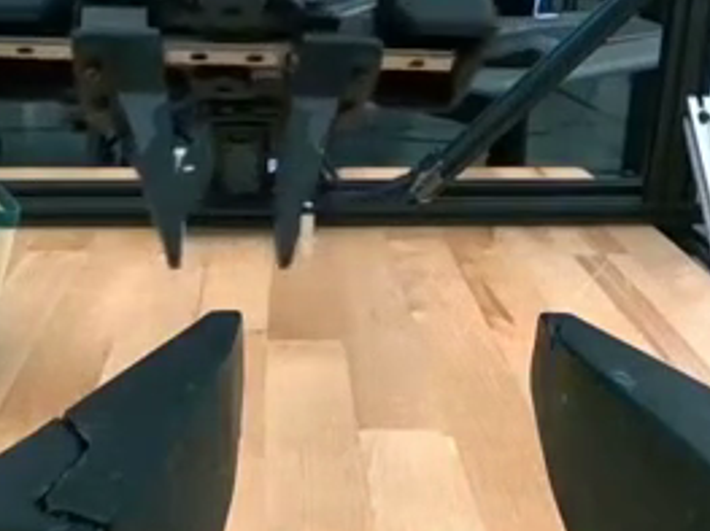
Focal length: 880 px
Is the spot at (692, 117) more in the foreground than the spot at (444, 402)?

No.

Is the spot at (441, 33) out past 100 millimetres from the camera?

Yes.

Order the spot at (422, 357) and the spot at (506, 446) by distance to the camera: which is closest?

The spot at (506, 446).

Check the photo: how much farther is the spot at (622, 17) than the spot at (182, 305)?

108 millimetres.

